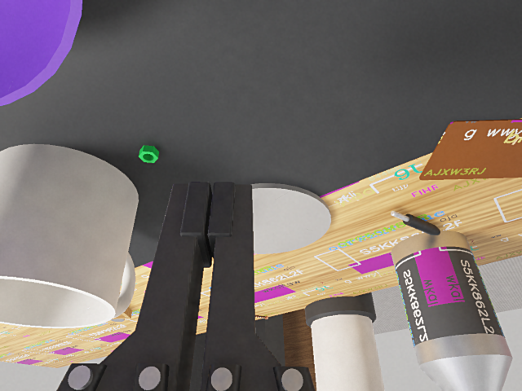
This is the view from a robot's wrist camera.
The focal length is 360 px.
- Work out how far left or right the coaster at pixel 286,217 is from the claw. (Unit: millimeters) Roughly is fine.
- Right 34 mm.
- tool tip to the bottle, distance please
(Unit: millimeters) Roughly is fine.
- 232 mm.
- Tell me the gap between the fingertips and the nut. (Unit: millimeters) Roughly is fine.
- 113 mm.
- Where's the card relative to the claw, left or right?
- Right.
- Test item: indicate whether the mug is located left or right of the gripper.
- Left.
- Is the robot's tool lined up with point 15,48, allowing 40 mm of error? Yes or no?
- No.
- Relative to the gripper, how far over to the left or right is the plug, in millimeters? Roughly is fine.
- Right 136 mm.
